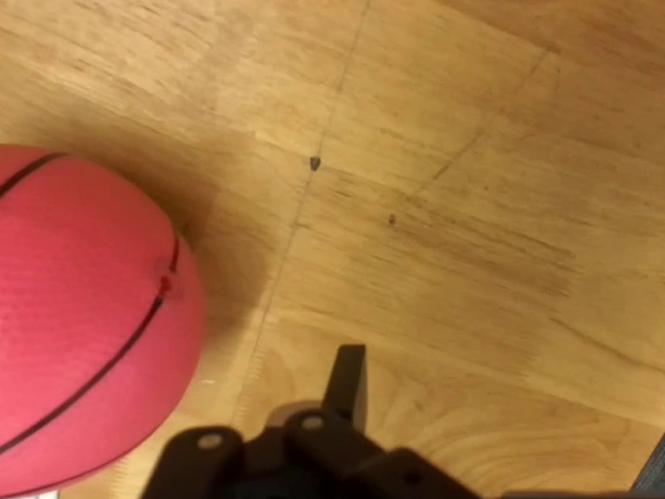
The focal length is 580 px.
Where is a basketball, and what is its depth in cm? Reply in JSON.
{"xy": [56, 285], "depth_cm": 15.8}
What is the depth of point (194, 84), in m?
0.231
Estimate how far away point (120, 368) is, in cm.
16.9
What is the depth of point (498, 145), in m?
0.252
